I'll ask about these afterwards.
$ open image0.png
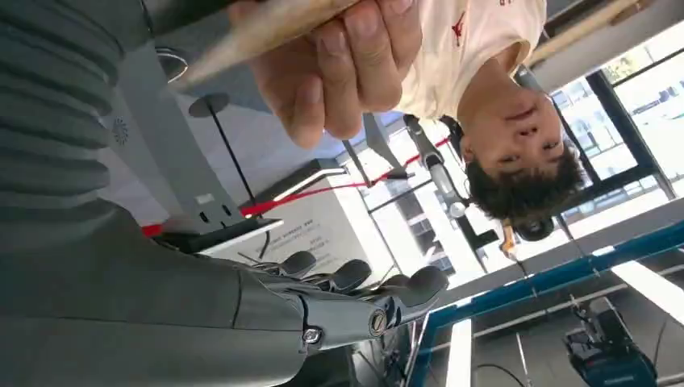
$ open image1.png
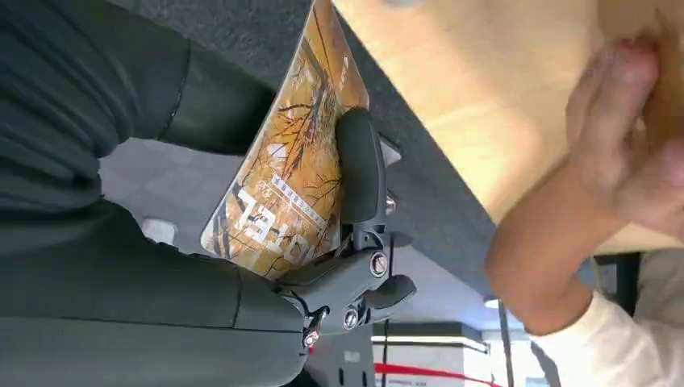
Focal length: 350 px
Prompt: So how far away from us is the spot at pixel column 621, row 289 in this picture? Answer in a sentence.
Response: The spot at pixel column 621, row 289 sits about 23.6 in away.

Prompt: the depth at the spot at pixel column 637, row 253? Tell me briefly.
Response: About 24.3 in.

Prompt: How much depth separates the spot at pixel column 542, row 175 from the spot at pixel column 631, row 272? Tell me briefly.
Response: 10.3 in more distance.

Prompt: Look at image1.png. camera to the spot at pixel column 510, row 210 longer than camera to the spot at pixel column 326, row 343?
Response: No.

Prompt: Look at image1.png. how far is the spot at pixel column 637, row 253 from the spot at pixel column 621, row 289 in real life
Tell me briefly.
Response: Estimated: 3.0 in.

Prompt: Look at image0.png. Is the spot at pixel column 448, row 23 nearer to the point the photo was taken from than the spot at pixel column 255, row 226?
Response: Yes.

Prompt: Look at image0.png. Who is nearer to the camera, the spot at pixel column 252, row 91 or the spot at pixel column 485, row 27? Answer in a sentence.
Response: The spot at pixel column 485, row 27 is nearer.

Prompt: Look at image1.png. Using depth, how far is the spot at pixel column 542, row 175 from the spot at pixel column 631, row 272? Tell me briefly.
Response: 17.1 in

